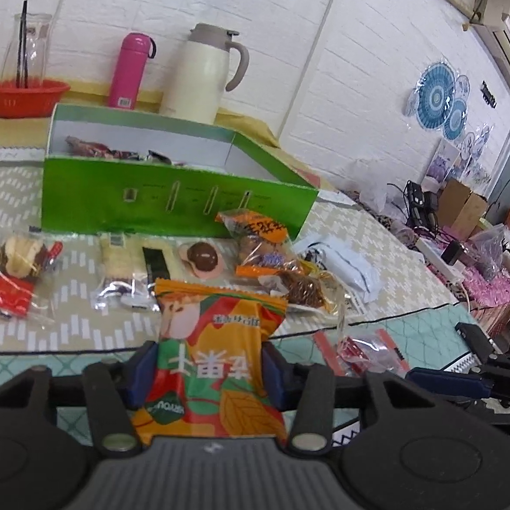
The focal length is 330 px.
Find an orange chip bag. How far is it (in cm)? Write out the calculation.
Pixel: (265, 244)
Opposite edges: (247, 209), (270, 274)
Size in pixels = sqrt((270 - 247)^2 + (274 - 209)^2) = 69 px
Real size ≈ 6.2 cm
Distance = focal length * real size / size in pixels = 330 * 6.2 / 69 = 29.7 cm
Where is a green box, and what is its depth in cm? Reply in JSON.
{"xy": [86, 195], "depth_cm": 23.6}
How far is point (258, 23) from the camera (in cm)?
64.5
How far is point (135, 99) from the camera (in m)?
0.625
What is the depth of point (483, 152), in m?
1.322
